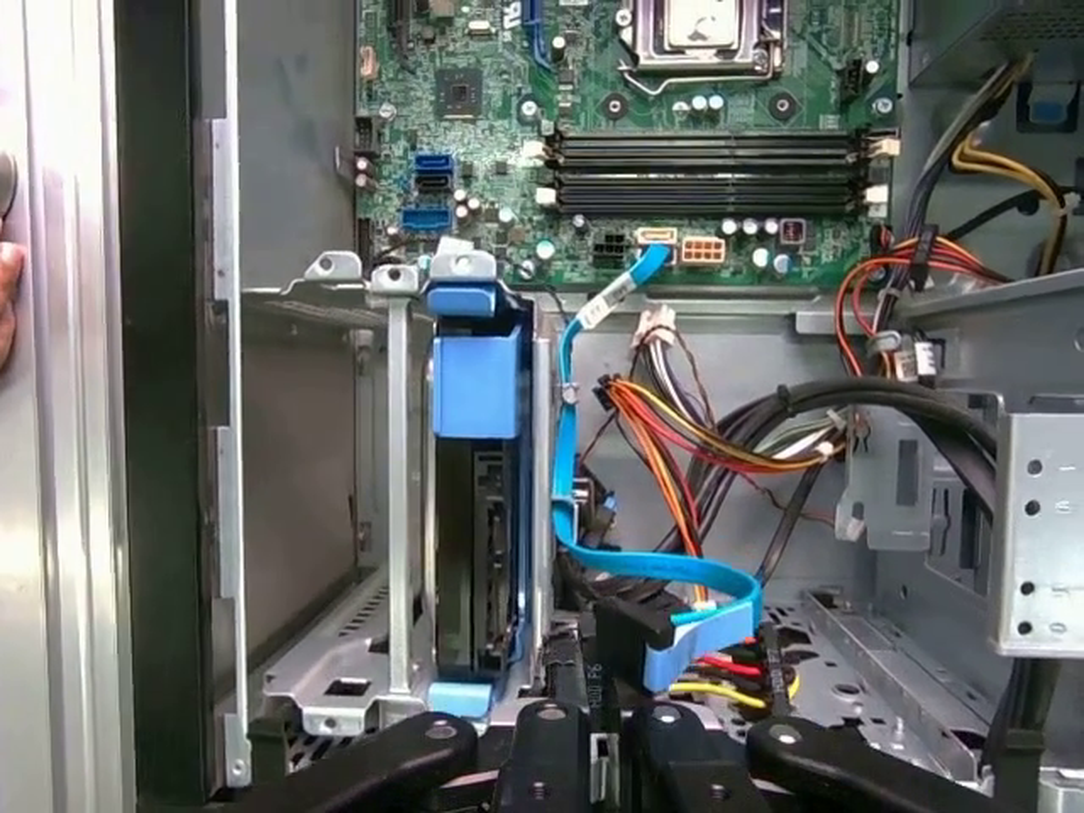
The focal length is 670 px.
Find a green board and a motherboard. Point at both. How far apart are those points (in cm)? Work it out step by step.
Green board: pixel (419, 80), depth ≈ 31.5 cm
Motherboard: pixel (563, 134), depth ≈ 30.6 cm
Gap in the image plane ≈ 7.4 cm
Depth gap = 31.5 − 30.6 = 0.9 cm
Distance = √(gap in the image plane² + depth gap²) = √(7.4² + 0.9²) = 7.5 cm
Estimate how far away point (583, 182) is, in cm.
30.8
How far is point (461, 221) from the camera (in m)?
0.314
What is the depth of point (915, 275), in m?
0.269
